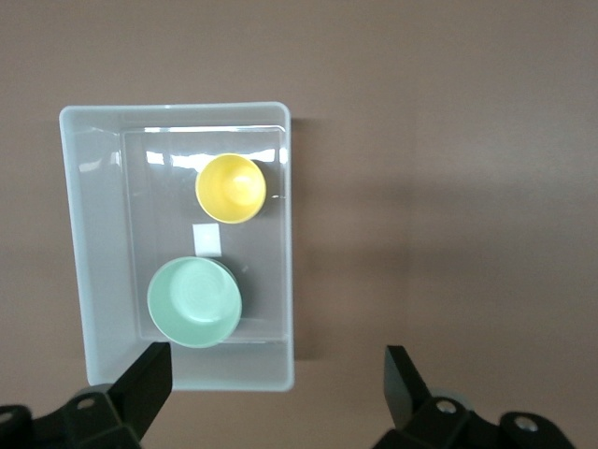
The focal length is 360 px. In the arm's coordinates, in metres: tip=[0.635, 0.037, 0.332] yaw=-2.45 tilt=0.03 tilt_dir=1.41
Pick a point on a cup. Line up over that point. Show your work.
Cup: at (232, 188)
Spot straight below the gripper: (300, 247)
Error right in the picture ≈ -0.087 m
Error up in the picture ≈ 0.082 m
Picture right, in the arm's axes = (cos(yaw), sin(yaw)) = (cos(-2.45), sin(-2.45)) = (-0.770, -0.638)
Picture up, in the arm's axes = (-sin(yaw), cos(yaw)) = (0.638, -0.770)
Move = error right × picture right + error up × picture up = -0.087 × (-0.770, -0.638) + 0.082 × (0.638, -0.770) = (0.119, -0.008) m
Target = tip + move = (0.635, 0.037) + (0.119, -0.008) = (0.754, 0.029) m
Length of the move = √(0.119² + (-0.008)²) = 0.119 m
Lined up before the move (within 0.02 m)? 0.119 ≥ 0.02, so no
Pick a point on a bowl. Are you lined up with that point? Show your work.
Bowl: at (194, 301)
Spot straight below the gripper: (300, 247)
Error right in the picture ≈ -0.151 m
Error up in the picture ≈ -0.075 m
Picture right, in the arm's axes = (cos(yaw), sin(yaw)) = (cos(-2.45), sin(-2.45)) = (-0.770, -0.638)
Picture up, in the arm's axes = (-sin(yaw), cos(yaw)) = (0.638, -0.770)
Move = error right × picture right + error up × picture up = -0.151 × (-0.770, -0.638) + (-0.075) × (0.638, -0.770) = (0.068, 0.154) m
Target = tip + move = (0.635, 0.037) + (0.068, 0.154) = (0.703, 0.191) m
Length of the move = √(0.068² + 0.154²) = 0.168 m
Lined up (within 0.02 m)? 0.168 ≥ 0.02, so no
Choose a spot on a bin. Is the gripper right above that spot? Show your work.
Bin: at (94, 234)
Spot straight below the gripper: (300, 247)
Error right in the picture ≈ -0.246 m
Error up in the picture ≈ 0.030 m
Picture right, in the arm's axes = (cos(yaw), sin(yaw)) = (cos(-2.45), sin(-2.45)) = (-0.770, -0.638)
Picture up, in the arm's axes = (-sin(yaw), cos(yaw)) = (0.638, -0.770)
Move = error right × picture right + error up × picture up = -0.246 × (-0.770, -0.638) + 0.030 × (0.638, -0.770) = (0.209, 0.134) m
Target = tip + move = (0.635, 0.037) + (0.209, 0.134) = (0.844, 0.171) m
Length of the move = √(0.209² + 0.134²) = 0.248 m
Lined up (within 0.02 m)? 0.248 ≥ 0.02, so no
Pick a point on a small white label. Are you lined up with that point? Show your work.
Small white label: at (206, 240)
Spot straight below the gripper: (300, 247)
Error right in the picture ≈ -0.128 m
Error up in the picture ≈ 0.011 m
Picture right, in the arm's axes = (cos(yaw), sin(yaw)) = (cos(-2.45), sin(-2.45)) = (-0.770, -0.638)
Picture up, in the arm's axes = (-sin(yaw), cos(yaw)) = (0.638, -0.770)
Move = error right × picture right + error up × picture up = -0.128 × (-0.770, -0.638) + 0.011 × (0.638, -0.770) = (0.106, 0.073) m
Target = tip + move = (0.635, 0.037) + (0.106, 0.073) = (0.741, 0.110) m
Length of the move = √(0.106² + 0.073²) = 0.129 m
Lined up (within 0.02 m)? 0.129 ≥ 0.02, so no
